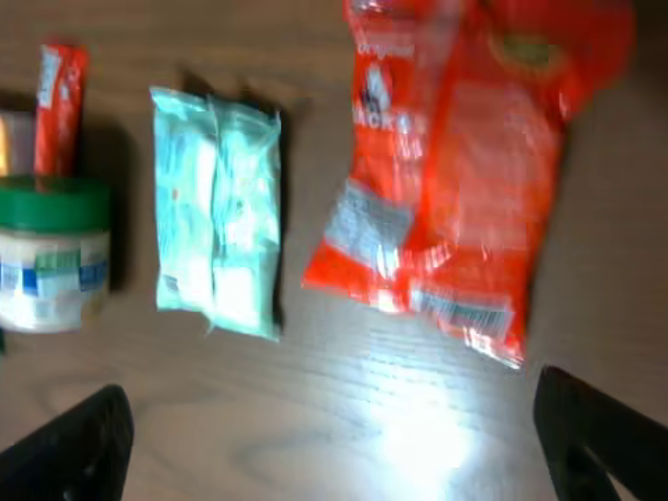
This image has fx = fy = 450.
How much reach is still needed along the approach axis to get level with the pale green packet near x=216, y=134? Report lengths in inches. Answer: Approx. 6 in.
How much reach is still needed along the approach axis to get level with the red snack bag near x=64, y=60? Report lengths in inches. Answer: Approx. 9 in.
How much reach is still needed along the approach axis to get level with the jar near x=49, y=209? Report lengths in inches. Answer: Approx. 6 in.
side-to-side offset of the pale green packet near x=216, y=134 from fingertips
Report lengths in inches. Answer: 2 in to the left.
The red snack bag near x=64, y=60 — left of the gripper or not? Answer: Yep.
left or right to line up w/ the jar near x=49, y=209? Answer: Left.
